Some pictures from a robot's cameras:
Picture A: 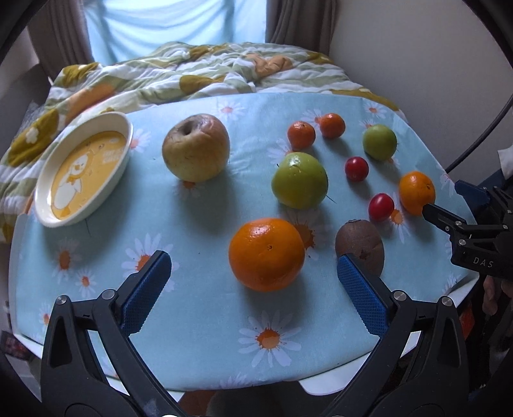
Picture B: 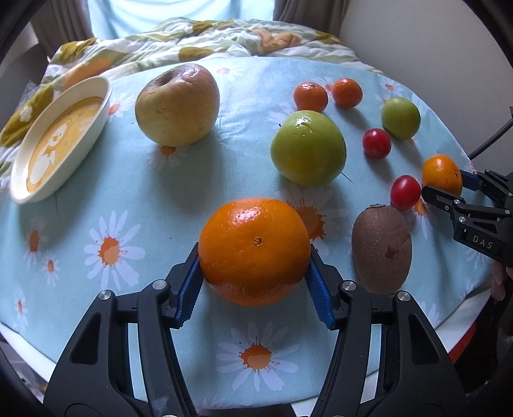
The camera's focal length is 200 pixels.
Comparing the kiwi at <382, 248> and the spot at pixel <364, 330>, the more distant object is the kiwi at <382, 248>.
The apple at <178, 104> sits 0.115 meters from the camera.
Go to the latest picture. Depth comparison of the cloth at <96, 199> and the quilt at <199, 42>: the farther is the quilt.
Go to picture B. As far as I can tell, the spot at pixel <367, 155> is 0.176 meters from the camera.
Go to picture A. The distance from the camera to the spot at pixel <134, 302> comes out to 0.065 meters.
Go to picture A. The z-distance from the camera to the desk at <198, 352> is 0.126 meters.
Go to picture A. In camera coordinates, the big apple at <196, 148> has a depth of 0.166 meters.
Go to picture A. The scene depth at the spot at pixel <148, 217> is 0.190 meters.
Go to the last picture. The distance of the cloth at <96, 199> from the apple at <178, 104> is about 0.114 meters.
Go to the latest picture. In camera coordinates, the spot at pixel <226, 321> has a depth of 0.108 meters.
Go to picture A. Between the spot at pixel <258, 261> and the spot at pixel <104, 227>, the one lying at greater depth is the spot at pixel <104, 227>.
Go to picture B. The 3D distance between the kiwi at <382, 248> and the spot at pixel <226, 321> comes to 0.109 meters.
